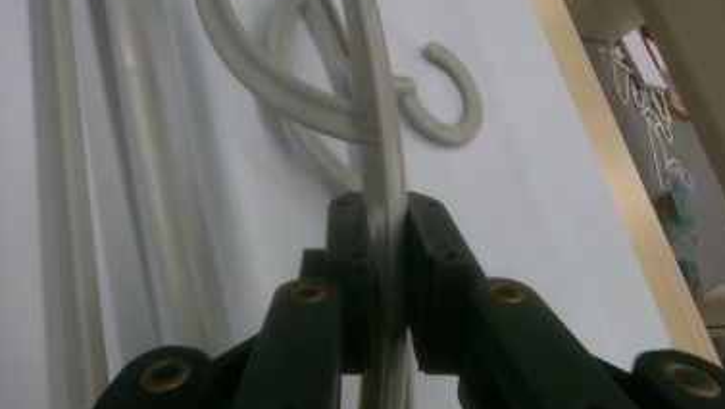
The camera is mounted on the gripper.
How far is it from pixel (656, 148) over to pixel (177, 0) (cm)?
226 cm
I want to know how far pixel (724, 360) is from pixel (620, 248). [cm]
192 cm
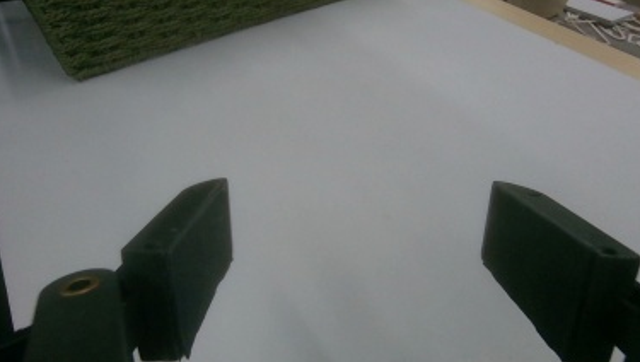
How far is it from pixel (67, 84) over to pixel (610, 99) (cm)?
47 cm
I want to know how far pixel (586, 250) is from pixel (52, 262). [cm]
24 cm
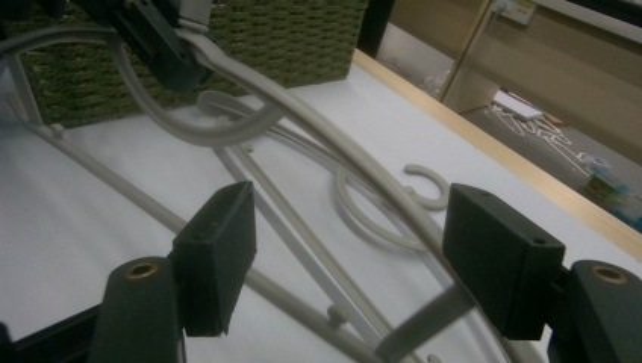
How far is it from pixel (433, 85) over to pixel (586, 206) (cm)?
197 cm
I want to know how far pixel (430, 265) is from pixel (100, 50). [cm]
34 cm
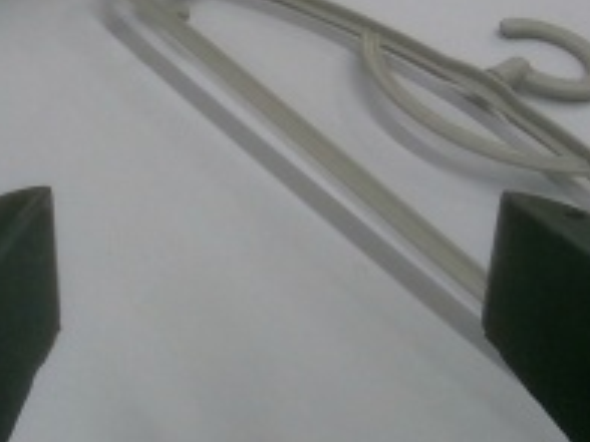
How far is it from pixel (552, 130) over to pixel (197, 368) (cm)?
18 cm
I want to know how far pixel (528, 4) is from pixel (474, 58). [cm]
7 cm
